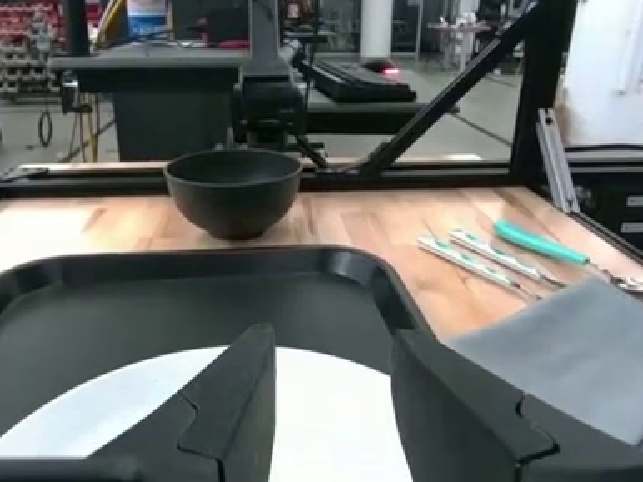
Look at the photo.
Depth aside, aligning with the grey napkin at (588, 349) needs a move of 19.9 cm right and 13.3 cm down.
Laterally, the bowl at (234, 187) lies away from the gripper tips by 6.1 cm left.
The left/right displacement of the black tray at (82, 314) relative to the tool tip is 18.3 cm left.
Along the gripper's pointing direction, the black tray at (82, 314) lies ahead of the fingertips by 31.5 cm.
The forward distance from the fingertips along the tool axis to the bowl is 42.5 cm.
The grey napkin lies ahead of the gripper tips, along the gripper axis, by 22.9 cm.
